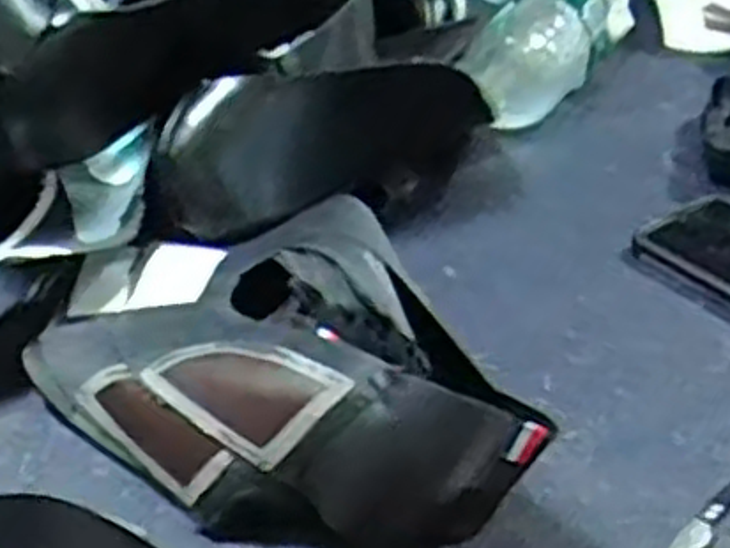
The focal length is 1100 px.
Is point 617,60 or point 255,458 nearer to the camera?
point 255,458

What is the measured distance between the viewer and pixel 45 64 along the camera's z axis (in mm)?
485

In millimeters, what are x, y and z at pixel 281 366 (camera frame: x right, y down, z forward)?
(-30, 34, 397)

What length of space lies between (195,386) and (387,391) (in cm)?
7.9

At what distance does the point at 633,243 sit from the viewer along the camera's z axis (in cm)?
58.4

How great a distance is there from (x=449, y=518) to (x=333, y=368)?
0.07 meters

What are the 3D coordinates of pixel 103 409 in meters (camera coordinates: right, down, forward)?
(-0.103, 0.053, 0.431)

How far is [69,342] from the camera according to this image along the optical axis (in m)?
0.46

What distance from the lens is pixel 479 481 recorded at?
0.37m

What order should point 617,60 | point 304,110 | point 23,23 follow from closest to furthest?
point 23,23, point 304,110, point 617,60

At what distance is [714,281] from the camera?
1.816ft

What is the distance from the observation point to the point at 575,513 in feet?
1.40

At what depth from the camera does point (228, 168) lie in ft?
1.74

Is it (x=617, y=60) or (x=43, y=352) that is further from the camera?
(x=617, y=60)

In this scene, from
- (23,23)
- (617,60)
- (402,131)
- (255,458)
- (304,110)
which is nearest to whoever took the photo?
(255,458)

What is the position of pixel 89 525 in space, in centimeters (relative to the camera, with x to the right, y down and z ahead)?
(-9.9, 9.1, 39.0)

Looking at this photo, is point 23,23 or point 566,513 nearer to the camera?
point 566,513

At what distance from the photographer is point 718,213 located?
2.000 ft

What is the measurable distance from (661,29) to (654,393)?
0.44 m

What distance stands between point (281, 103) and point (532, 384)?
17.3 cm

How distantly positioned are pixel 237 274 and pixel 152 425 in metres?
0.09

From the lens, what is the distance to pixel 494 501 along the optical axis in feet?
1.22

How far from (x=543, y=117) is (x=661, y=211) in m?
0.12
